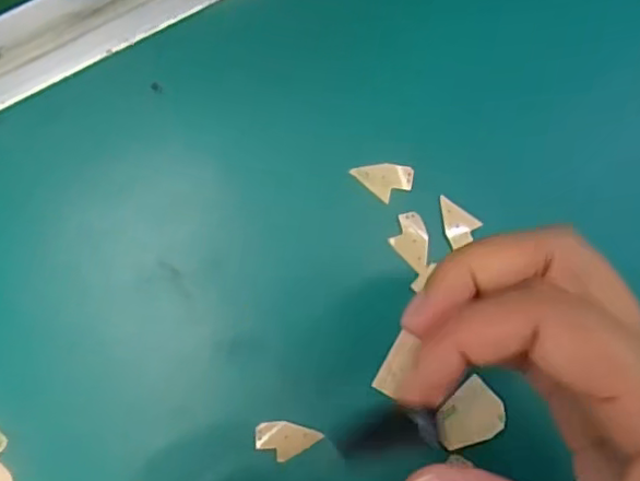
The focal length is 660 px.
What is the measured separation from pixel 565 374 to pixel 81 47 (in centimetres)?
23.3

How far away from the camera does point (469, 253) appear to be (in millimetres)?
189

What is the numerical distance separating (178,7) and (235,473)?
19.6 centimetres

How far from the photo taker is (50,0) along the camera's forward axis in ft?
0.932

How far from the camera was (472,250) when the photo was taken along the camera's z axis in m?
0.189

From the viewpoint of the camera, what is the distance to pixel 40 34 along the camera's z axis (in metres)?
0.281

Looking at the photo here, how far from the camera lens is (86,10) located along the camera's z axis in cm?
28.5

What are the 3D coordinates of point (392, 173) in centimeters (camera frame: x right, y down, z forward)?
(3.1, -2.8, 28.0)

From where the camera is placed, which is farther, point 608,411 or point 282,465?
point 282,465

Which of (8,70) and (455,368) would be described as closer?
(455,368)

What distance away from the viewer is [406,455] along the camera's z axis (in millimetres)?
268

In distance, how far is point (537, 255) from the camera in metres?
0.185

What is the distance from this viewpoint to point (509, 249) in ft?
0.616

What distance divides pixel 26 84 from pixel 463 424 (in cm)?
23.0

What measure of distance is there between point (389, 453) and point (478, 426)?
38 millimetres

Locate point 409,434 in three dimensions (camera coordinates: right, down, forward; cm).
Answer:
(3.6, 7.9, 27.0)

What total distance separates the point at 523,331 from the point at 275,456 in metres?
0.138

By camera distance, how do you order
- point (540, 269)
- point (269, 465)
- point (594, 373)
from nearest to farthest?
point (594, 373), point (540, 269), point (269, 465)

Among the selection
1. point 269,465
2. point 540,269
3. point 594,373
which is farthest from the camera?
point 269,465

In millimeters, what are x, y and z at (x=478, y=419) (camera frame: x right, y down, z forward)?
(65, 73, 270)

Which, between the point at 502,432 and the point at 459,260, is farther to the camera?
the point at 502,432

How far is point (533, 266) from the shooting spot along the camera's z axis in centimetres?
18.5
